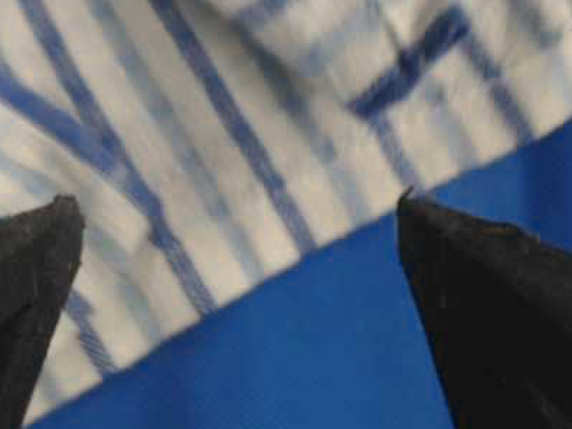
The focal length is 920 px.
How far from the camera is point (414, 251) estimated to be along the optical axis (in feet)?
0.504

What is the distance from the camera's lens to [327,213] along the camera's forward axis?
0.221 m

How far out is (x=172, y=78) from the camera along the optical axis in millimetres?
220

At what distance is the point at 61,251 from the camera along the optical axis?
15.2 centimetres

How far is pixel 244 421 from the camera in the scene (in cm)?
22.1

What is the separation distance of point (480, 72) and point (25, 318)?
0.430 ft

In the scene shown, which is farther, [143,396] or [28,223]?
[143,396]

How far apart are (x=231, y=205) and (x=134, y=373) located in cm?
4.7

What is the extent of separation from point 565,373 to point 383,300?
0.423 ft

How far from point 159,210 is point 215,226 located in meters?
0.014

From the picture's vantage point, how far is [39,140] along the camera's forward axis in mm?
215

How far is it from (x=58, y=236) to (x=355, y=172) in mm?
91

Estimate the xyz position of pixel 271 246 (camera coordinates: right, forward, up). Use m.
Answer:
(-0.003, 0.221, -0.008)

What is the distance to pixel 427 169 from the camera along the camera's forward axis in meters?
0.224

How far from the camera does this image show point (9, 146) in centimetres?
21.3

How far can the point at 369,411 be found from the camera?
0.734ft

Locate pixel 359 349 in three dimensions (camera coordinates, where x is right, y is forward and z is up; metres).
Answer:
(0.018, 0.225, -0.033)

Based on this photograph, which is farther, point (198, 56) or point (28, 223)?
point (198, 56)

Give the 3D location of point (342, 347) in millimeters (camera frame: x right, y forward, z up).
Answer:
(14, 224, -32)

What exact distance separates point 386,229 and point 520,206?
3.3 cm
